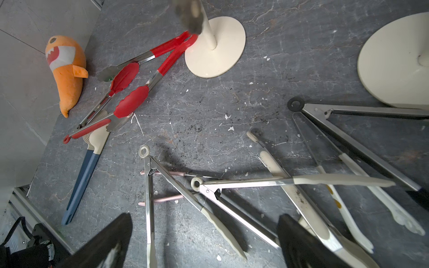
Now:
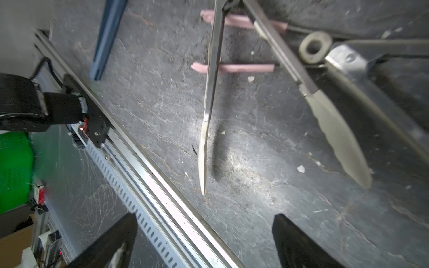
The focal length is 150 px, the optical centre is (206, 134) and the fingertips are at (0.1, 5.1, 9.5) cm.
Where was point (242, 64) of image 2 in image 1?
[166, 197]
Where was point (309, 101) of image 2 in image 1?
[203, 213]
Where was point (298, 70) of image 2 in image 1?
[189, 199]
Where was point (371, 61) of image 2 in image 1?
[215, 191]
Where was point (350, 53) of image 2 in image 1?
[206, 189]
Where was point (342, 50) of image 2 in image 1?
[203, 188]
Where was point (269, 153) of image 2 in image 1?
[198, 252]
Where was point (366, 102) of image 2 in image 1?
[225, 208]
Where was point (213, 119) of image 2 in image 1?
[160, 235]
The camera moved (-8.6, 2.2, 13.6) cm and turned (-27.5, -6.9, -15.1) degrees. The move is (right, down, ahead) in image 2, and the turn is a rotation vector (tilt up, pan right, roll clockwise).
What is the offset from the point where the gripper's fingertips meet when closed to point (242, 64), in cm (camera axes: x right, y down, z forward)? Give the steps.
Match in image 1: (166, 197)
Lens distortion: small
Corrected for the turn = (166, 197) rotated by (27.5, 6.9, 15.1) degrees = (182, 113)
Disparity in x = 182 - 242 = -60 px
Pixels from centre = 182 - 206 = -24 px
Depth = (focal length * move right - pixels from centre * move ahead) / disparity = (150 * (-8.6) - (-24) * 13.6) / (-60) = (-1290 - (-326.4)) / (-60) = -963.6 / (-60) = 16.1 cm
Right of the camera: about 3.8 cm
Down from the camera: about -7.0 cm
Offset = (right, down, depth) - fingertips = (3.8, -7.0, 16.1) - (0.1, 5.1, 9.5) = (3.7, -12.1, 6.6) cm
Would closing now pinch that exact spot? no
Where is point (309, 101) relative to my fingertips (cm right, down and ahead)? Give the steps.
Match in image 1: (203, 213)
Lens distortion: small
Corrected for the turn = (203, 213) rotated by (27.5, 6.9, 15.1) degrees = (211, 135)
Disparity in x = 211 - 309 = -98 px
Pixels from centre = 211 - 206 = 5 px
Depth = (focal length * move right - pixels from centre * move ahead) / disparity = (150 * (-8.6) - 5 * 13.6) / (-98) = (-1290 - 68) / (-98) = -1358 / (-98) = 13.9 cm
Right of the camera: about 9.6 cm
Down from the camera: about -2.8 cm
Offset = (right, down, depth) - fingertips = (9.6, -2.8, 13.9) - (0.1, 5.1, 9.5) = (9.5, -7.9, 4.4) cm
Would closing now pinch that exact spot? no
